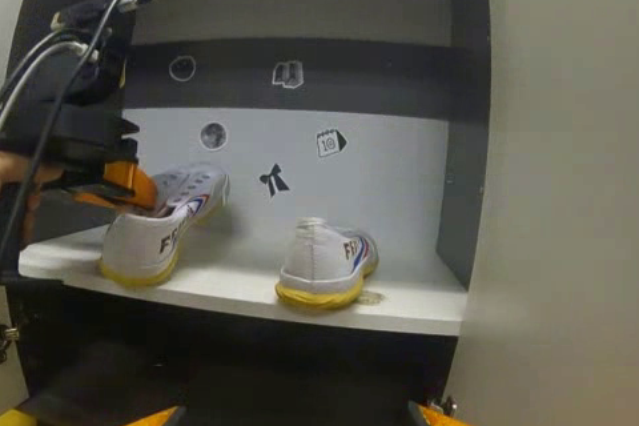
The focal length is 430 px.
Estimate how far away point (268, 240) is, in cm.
61.0
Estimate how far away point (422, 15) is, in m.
0.516
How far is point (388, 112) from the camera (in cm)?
55.6
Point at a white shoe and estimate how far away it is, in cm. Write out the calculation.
Position in the image: (328, 262)
Opposite edges: (287, 254), (363, 279)
Span in the image = sqrt((363 - 287)^2 + (279 - 254)^2) = 80 px
Actual span ≈ 6.4 cm
Depth = focal length * actual span / span in the image = 430 * 6.4 / 80 = 34.4 cm
